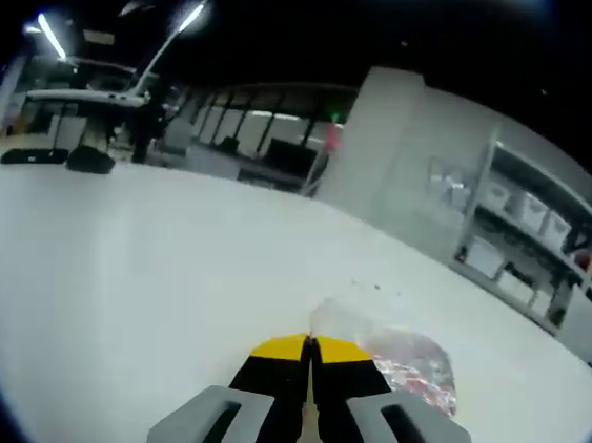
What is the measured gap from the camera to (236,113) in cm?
441.2

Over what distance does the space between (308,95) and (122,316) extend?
13.597 ft

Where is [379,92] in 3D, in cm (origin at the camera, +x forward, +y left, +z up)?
(232.6, -102.3, 163.9)

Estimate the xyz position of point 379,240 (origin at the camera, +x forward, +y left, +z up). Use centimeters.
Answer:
(61.6, -24.2, -5.5)

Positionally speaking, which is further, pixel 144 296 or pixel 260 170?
pixel 260 170

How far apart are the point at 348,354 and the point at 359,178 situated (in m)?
2.585

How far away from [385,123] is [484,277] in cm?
200.1

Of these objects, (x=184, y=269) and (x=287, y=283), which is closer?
(x=184, y=269)

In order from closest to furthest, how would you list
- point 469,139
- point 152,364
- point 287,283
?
point 152,364, point 287,283, point 469,139

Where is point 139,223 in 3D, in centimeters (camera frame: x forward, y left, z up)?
(18.3, 15.7, 0.1)

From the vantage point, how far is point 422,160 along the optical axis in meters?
2.151

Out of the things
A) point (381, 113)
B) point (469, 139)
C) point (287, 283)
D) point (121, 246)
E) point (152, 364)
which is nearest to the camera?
point (152, 364)

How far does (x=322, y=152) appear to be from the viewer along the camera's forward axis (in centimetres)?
259.2

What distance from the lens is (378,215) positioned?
237.2 centimetres

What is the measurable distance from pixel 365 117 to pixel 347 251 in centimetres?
257.8

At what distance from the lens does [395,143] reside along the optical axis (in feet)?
7.432

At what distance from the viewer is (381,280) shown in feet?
0.964

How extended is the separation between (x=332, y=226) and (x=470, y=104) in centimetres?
270.7

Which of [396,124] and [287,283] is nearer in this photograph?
[287,283]

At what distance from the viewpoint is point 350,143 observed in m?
2.540

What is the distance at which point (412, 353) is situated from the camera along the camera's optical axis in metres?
0.116

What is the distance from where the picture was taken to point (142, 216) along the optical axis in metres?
0.198

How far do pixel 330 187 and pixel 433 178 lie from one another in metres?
1.237
